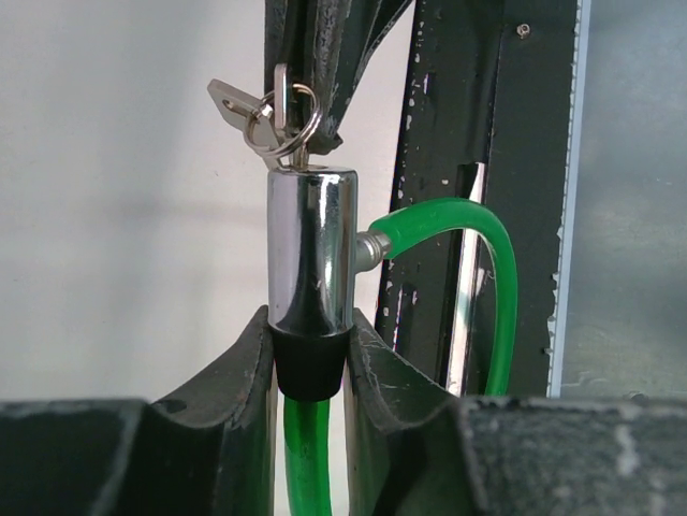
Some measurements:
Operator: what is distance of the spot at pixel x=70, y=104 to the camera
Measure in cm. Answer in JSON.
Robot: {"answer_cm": 29.1}
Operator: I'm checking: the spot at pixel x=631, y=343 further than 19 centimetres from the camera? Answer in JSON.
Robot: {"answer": true}
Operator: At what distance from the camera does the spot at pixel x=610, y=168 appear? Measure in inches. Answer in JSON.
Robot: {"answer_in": 13.5}
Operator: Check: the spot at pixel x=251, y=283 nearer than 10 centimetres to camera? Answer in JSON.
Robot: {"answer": false}
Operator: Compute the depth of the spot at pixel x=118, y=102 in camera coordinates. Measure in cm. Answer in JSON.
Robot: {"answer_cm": 29.7}
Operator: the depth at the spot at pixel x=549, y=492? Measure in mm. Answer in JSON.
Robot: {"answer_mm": 32}
